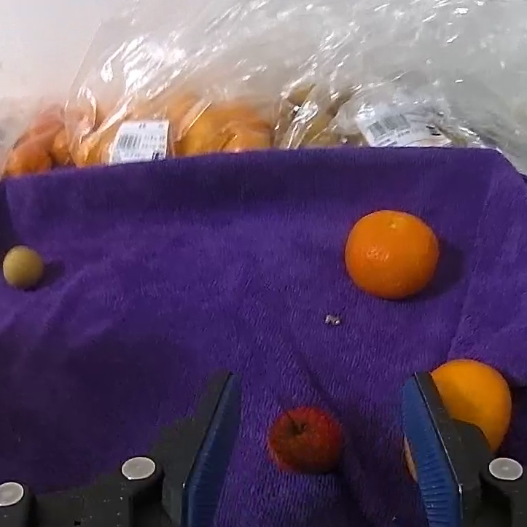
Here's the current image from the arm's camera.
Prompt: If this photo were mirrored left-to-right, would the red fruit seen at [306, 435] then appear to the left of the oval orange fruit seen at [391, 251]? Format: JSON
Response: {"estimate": "no"}

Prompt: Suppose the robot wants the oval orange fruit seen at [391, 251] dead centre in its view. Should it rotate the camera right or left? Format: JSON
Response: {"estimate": "right"}

